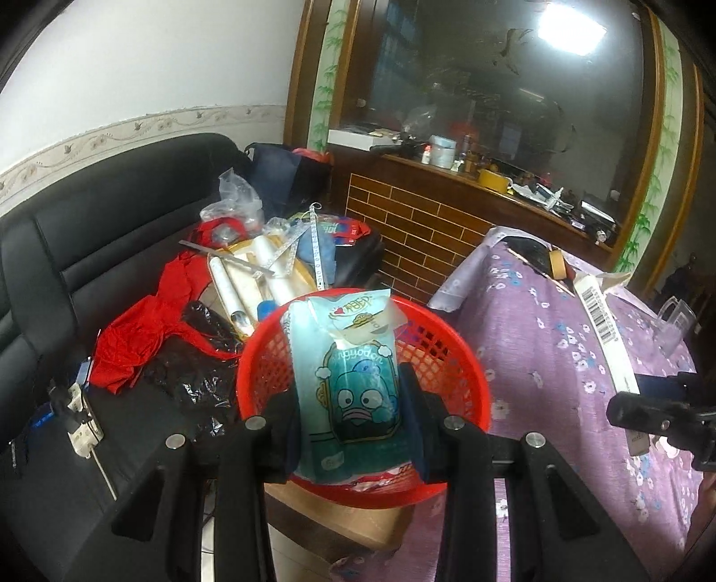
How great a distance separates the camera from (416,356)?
0.29m

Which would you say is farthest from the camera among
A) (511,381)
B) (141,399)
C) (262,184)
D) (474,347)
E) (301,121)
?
(301,121)

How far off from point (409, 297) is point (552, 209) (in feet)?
2.31

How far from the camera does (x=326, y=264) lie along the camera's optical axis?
849 mm

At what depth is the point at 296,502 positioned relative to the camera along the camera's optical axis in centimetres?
25.9

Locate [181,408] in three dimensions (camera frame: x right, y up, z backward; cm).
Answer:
(-36.5, -23.0, -45.7)

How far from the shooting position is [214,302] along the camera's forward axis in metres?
0.66

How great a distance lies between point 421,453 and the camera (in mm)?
70

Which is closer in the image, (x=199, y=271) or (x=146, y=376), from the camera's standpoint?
(x=146, y=376)

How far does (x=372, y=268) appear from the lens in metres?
1.06

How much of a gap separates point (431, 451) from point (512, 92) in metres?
1.20

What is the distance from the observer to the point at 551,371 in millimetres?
282

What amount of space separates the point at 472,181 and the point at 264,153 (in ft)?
2.47

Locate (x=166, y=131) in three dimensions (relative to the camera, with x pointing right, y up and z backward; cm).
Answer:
(-76.0, 67.0, -75.2)

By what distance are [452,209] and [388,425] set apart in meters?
0.94

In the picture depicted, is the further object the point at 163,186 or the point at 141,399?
the point at 163,186

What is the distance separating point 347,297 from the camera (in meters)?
0.12

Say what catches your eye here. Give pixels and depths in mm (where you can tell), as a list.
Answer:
- brick-faced counter [425, 233]: 993 mm
- blue tissue pack [354, 376]: 100 mm
- black sofa [90, 251]
- medicine box [602, 327]
- red mesh basket [466, 358]
